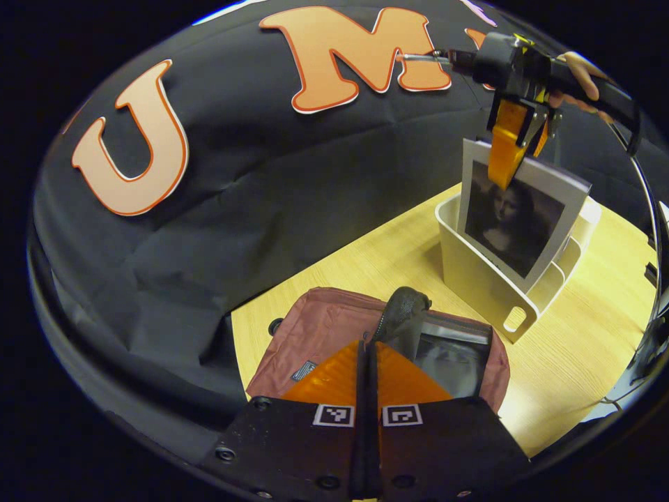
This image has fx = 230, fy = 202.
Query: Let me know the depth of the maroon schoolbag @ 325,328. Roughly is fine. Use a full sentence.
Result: From where the picture was taken, the maroon schoolbag @ 325,328 is about 362 millimetres away.
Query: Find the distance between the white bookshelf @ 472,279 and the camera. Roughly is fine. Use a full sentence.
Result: The distance between the lens and the white bookshelf @ 472,279 is 315 millimetres.
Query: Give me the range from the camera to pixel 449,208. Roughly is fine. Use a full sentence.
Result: The z-distance from the camera to pixel 449,208 is 339 millimetres.
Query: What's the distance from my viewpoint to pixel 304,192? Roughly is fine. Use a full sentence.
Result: The distance from the camera to pixel 304,192 comes out to 440 millimetres.
